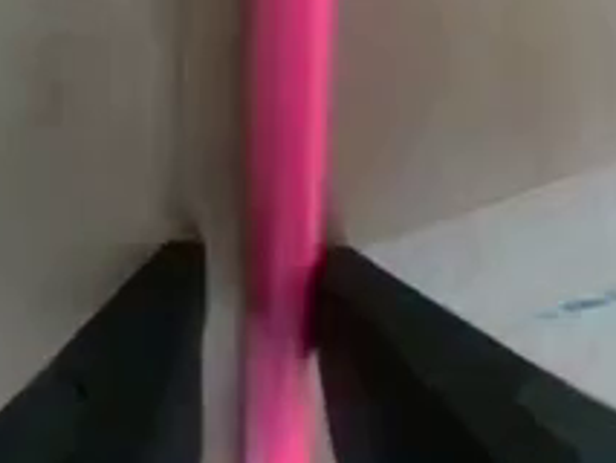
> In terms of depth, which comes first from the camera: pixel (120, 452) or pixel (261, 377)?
Pixel (120, 452).
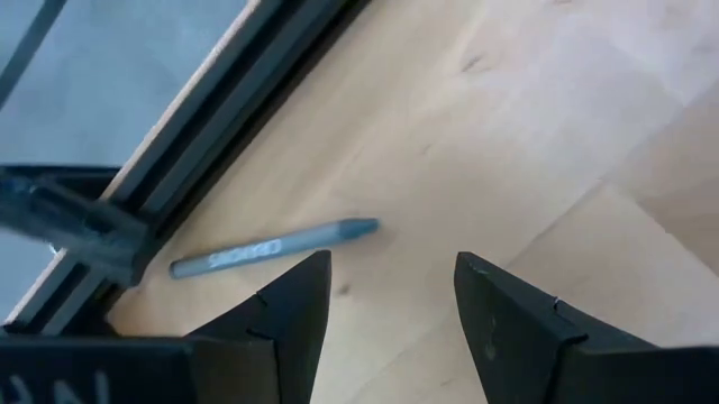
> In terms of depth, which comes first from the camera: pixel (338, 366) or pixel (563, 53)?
Pixel (563, 53).
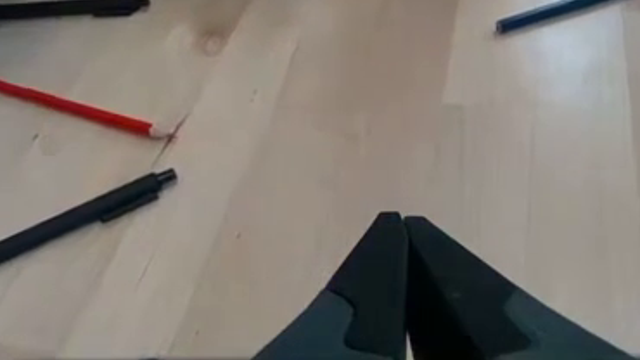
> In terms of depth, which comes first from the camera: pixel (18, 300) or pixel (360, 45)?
Pixel (18, 300).
